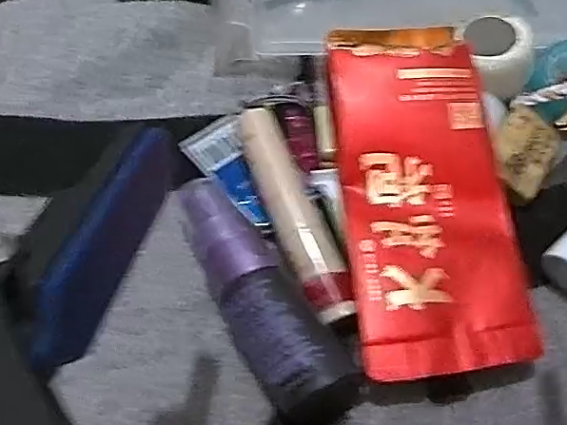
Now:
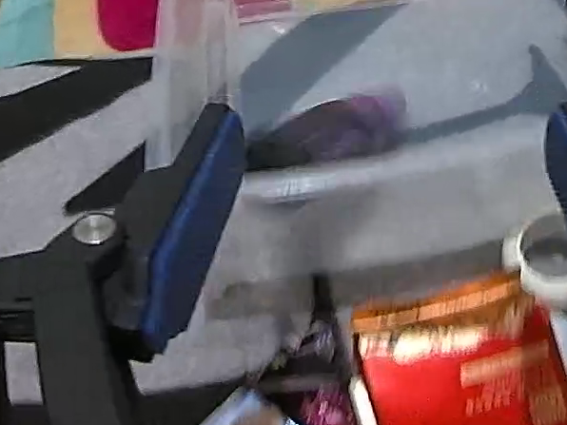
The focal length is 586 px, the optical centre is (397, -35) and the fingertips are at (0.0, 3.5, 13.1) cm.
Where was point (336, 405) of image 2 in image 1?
[303, 126]
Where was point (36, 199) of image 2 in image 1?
out of view
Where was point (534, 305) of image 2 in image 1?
[461, 45]
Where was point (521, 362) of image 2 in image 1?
[449, 77]
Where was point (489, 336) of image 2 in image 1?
[427, 53]
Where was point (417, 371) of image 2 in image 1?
[366, 65]
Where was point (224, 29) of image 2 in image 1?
out of view
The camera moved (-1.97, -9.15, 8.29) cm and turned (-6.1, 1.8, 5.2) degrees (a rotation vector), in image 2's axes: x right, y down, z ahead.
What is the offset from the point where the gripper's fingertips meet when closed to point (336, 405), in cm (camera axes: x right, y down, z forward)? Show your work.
In image 1: (303, 126)
Lens distortion: too large to triangulate
Estimated depth ~ 14.0 cm
Right of the camera ~ -1.9 cm
Down from the camera ~ 13.4 cm
From the fingertips = (right, down, depth) - fingertips = (-1.9, 13.4, 14.0) - (0.0, 3.5, 13.1) = (-1.9, 9.9, 0.9) cm
Between the fingers? no
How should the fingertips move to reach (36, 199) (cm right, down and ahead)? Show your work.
In image 1: out of view, so can't triangulate
Estimated depth ~ 18.8 cm
Right of the camera ~ -14.5 cm
Down from the camera ~ 9.4 cm
From the fingertips = (right, down, depth) - fingertips = (-14.5, 9.4, 18.8) - (0.0, 3.5, 13.1) = (-14.5, 5.9, 5.7) cm
Between the fingers? no
